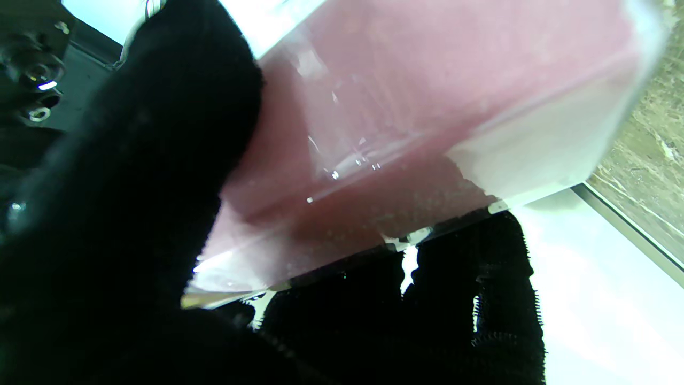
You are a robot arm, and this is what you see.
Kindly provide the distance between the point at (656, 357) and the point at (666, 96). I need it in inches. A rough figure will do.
Roughly 16 inches
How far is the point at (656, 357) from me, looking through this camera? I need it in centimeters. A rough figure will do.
Roughly 38 centimeters
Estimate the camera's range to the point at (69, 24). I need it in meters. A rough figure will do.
Roughly 0.13 meters
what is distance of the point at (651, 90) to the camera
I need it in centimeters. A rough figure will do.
Roughly 20 centimeters
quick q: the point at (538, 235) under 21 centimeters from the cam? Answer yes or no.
No
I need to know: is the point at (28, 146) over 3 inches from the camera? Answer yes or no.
Yes
